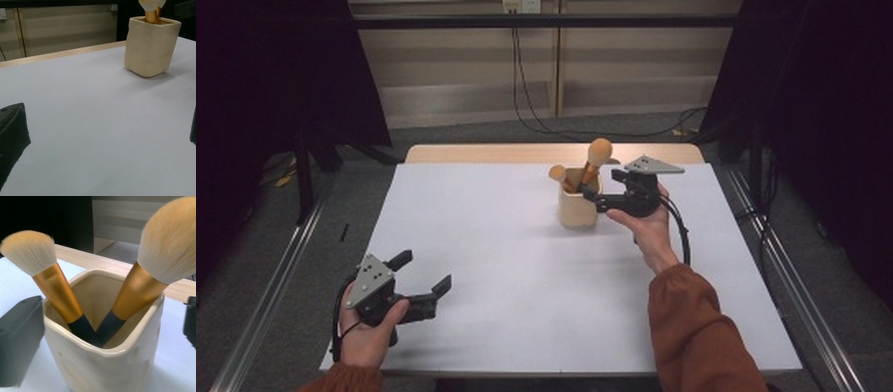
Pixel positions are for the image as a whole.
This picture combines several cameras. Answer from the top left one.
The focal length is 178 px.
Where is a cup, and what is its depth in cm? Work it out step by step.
Location: (151, 45)
Opposite edges: (146, 76), (154, 24)
Apparent size = sqrt((154 - 146)^2 + (76 - 24)^2) = 53 px
Real size ≈ 10.2 cm
Distance from the camera = focal length * real size / apparent size = 178 * 10.2 / 53 = 34.3 cm
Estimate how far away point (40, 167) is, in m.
0.193
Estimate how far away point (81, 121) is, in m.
0.255
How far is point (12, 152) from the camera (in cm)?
7.8
